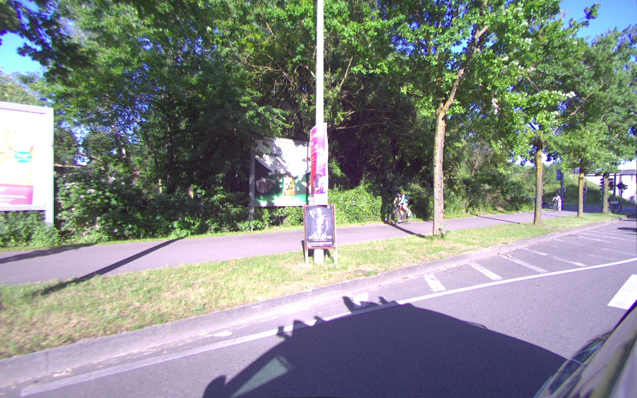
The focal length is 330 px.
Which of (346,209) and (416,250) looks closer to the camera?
(416,250)

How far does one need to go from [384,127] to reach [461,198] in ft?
24.5

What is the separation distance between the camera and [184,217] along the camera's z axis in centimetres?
1104

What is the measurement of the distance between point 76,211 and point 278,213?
281 inches

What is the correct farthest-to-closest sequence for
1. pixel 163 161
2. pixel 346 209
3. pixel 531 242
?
pixel 346 209, pixel 163 161, pixel 531 242

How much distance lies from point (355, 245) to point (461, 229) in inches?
257

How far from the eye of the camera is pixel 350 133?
1894cm

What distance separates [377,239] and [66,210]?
30.9 feet

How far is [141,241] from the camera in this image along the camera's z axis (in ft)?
28.5

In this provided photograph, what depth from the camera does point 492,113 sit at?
40.6 feet

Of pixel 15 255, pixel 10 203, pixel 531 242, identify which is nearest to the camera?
pixel 15 255

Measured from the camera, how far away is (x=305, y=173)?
15.1m

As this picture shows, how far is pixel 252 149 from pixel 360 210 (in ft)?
22.0

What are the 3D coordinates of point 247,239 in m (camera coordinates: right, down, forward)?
(-1.91, 1.22, 9.46)

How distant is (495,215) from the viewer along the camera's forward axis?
71.6 feet

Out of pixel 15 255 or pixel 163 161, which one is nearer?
pixel 15 255

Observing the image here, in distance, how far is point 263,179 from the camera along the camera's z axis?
13.7 m

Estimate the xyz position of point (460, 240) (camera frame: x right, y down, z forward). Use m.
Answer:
(4.47, 1.32, 10.07)

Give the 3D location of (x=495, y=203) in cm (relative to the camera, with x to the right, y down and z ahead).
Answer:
(1452, 61, 2633)

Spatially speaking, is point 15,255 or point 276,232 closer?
point 15,255

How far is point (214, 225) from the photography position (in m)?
11.9

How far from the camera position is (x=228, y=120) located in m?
10.5

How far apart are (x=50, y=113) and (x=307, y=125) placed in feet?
29.8
